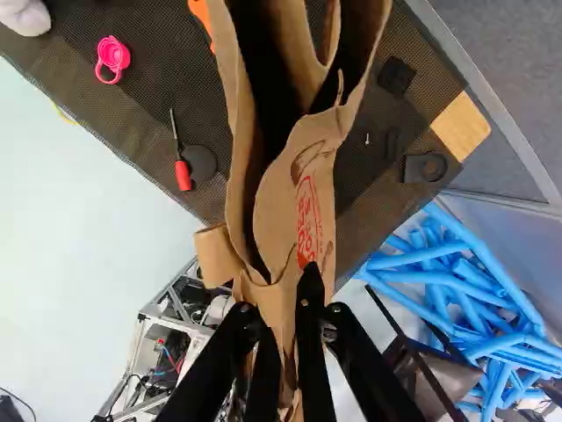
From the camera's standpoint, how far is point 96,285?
1.220 meters

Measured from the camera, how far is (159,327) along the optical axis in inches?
29.41

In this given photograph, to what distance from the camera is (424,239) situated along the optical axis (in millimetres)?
1090

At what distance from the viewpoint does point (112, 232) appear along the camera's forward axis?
115.0 centimetres

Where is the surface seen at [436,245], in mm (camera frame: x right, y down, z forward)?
(751, 133, 1065)

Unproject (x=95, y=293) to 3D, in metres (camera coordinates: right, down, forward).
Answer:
(-1.169, 0.440, 1.230)

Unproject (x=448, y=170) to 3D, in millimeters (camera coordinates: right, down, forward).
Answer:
(365, -115, 479)

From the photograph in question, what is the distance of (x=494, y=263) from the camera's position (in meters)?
0.984

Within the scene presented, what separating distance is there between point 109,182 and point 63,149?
26.9cm

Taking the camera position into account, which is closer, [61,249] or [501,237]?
[501,237]

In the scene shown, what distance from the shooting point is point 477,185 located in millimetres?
722

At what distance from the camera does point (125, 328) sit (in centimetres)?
129.5

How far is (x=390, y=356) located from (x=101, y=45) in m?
1.352

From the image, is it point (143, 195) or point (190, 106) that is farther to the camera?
point (143, 195)

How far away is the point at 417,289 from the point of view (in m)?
1.298

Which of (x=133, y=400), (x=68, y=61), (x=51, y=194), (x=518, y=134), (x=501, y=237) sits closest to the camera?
(x=68, y=61)

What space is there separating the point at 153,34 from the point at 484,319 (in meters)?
1.871

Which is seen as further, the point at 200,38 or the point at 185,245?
the point at 185,245

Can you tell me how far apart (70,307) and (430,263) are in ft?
6.956

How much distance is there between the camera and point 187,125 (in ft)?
1.440

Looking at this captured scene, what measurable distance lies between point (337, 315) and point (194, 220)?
1.166 meters

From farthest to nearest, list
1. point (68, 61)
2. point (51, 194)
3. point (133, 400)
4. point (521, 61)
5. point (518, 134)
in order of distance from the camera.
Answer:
point (51, 194) > point (133, 400) > point (518, 134) > point (68, 61) > point (521, 61)

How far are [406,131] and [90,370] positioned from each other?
2.189 meters
